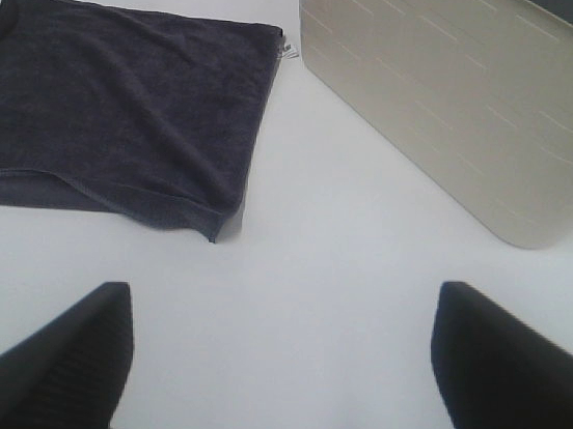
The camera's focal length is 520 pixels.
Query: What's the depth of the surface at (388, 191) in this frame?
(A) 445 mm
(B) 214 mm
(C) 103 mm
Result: A
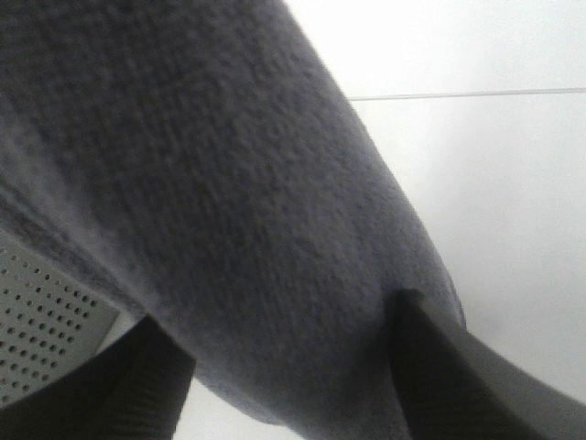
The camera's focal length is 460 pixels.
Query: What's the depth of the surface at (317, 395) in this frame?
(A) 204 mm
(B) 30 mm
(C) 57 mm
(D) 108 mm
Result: D
